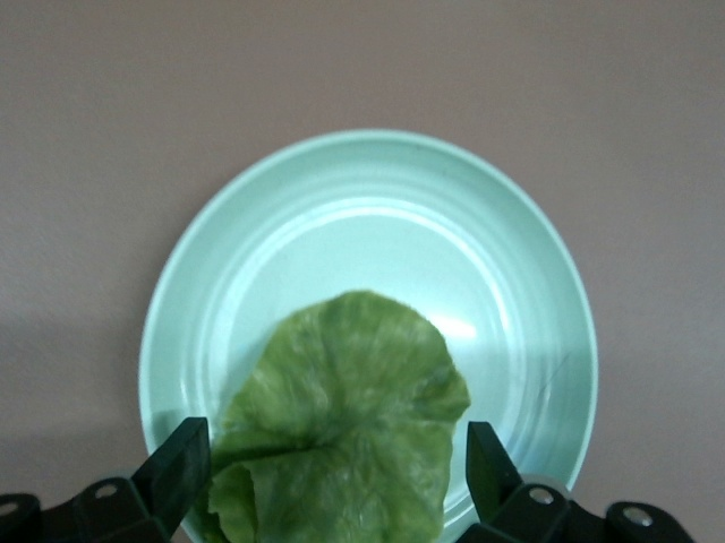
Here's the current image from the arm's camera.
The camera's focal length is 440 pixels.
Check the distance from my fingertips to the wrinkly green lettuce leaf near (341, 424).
0.8 inches
